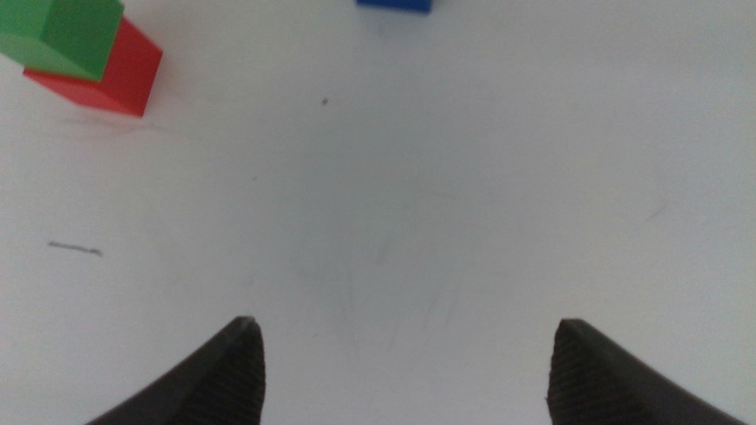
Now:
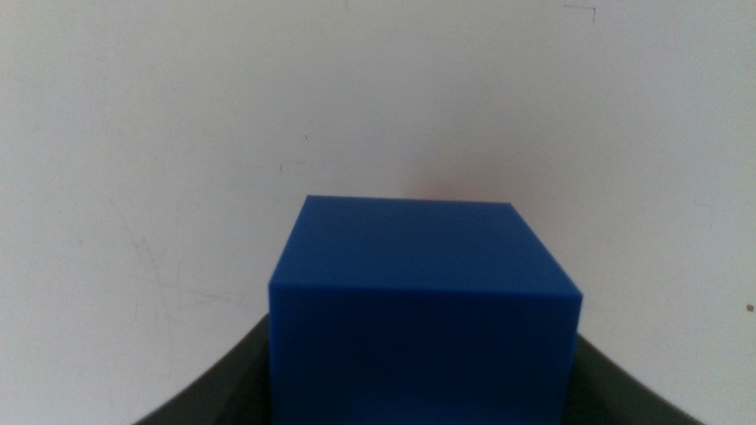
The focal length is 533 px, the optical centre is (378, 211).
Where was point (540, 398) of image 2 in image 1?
on the gripper
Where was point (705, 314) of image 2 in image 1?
[321, 90]
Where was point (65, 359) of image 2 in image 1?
out of view
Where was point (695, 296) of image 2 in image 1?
[315, 78]
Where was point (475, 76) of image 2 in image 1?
out of view
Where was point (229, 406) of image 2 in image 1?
on the gripper
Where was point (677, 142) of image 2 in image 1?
out of view
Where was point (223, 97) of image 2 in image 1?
out of view
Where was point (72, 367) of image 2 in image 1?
out of view
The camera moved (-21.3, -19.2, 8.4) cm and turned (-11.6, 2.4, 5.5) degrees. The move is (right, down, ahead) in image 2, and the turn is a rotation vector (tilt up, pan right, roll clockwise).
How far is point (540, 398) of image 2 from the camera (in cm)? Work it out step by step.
In image 1: it moves with the camera, so can't triangulate
Depth ≈ 10.4 cm
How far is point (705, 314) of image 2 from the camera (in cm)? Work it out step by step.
In image 1: (321, 90)
Lens distortion: small
Corrected for the turn = (321, 90) rotated by (11.6, -2.4, -5.5) degrees = (276, -24)
Parallax in x = 276 - 705 = -429 px
Pixels from centre = 276 - 378 = -102 px
Depth = (focal length × move right - pixels from centre × move ahead) / parallax = (533 × (-21.3) - (-102) × 8.4) / (-429) = (-11352.9 - (-856.8)) / (-429) = -10496.1 / (-429) = 24.5 cm
